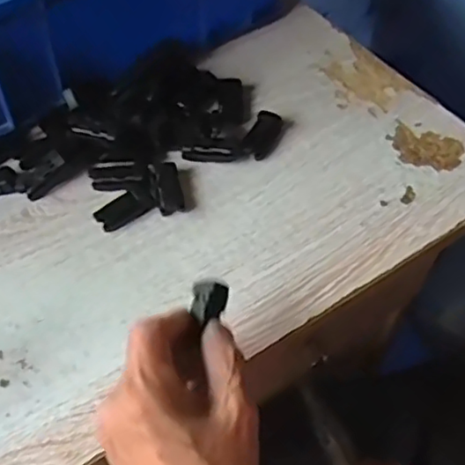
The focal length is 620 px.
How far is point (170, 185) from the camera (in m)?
0.484
